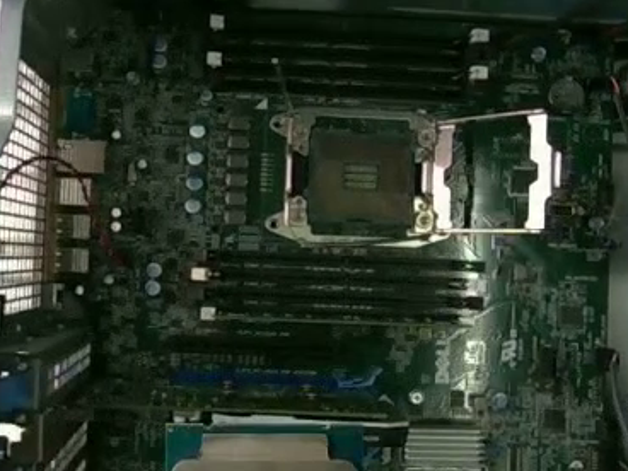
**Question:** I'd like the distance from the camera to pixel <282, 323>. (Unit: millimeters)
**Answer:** I'd say 373 millimeters.

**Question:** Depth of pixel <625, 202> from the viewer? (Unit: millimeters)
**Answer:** 415 millimeters from the camera.

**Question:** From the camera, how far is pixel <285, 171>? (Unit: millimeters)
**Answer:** I'd estimate 373 millimeters.

